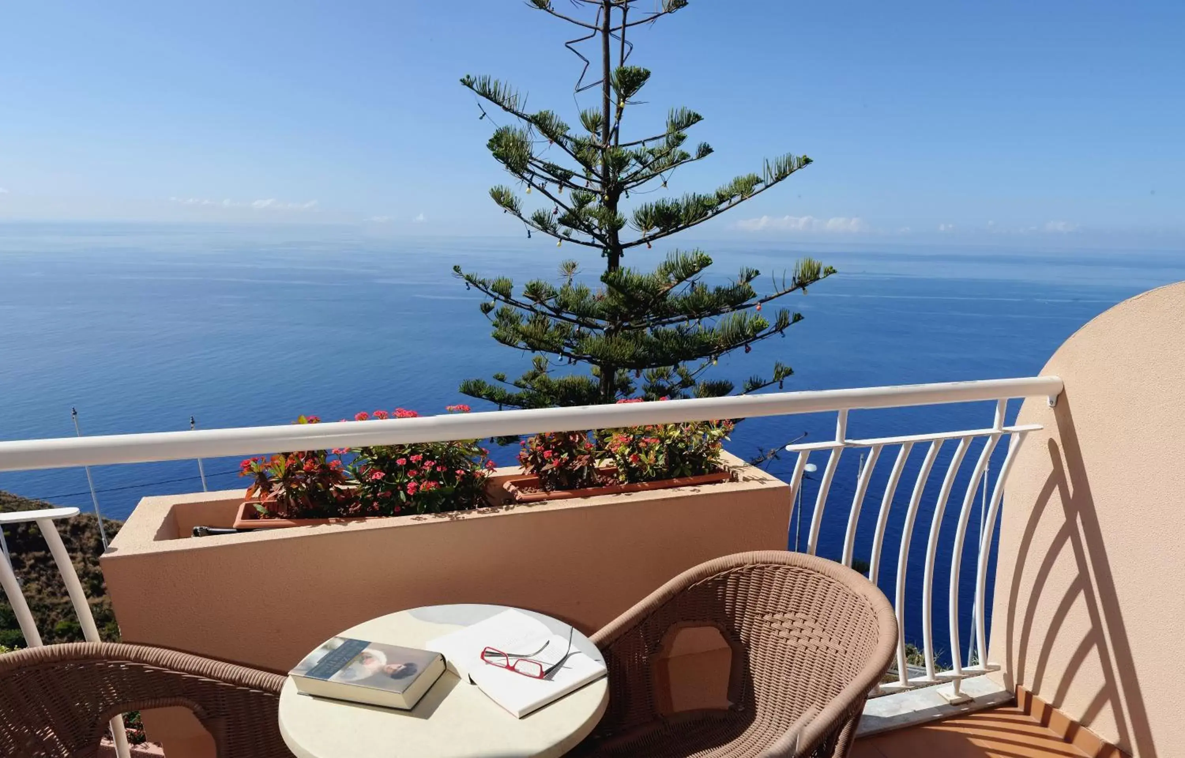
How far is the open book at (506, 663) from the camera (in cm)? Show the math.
Endpoints: (427, 644), (605, 673)
Physical span ≈ 31.4 cm
Apparent span = sqrt((605 - 427)^2 + (673 - 644)^2) = 180 px
Focal length ≈ 730 px
Distance from the camera = focal length * physical span / apparent span = 730 * 31.4 / 180 = 127.3 cm
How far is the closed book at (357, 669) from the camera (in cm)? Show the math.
Endpoints: (299, 662), (434, 683)
Physical span ≈ 22.1 cm
Apparent span = sqrt((434 - 299)^2 + (683 - 662)^2) = 137 px
Distance from the camera = focal length * physical span / apparent span = 730 * 22.1 / 137 = 117.8 cm
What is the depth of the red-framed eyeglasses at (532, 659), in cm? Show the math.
Endpoints: (480, 659), (572, 644)
Physical span ≈ 16.0 cm
Apparent span = sqrt((572 - 480)^2 + (659 - 644)^2) = 93 px
Distance from the camera = focal length * physical span / apparent span = 730 * 16.0 / 93 = 125.6 cm
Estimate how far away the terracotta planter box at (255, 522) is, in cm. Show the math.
Endpoints: (234, 517), (367, 517)
Physical span ≈ 30.7 cm
Apparent span = 367 - 234 = 133 px
Distance from the camera = focal length * physical span / apparent span = 730 * 30.7 / 133 = 168.5 cm
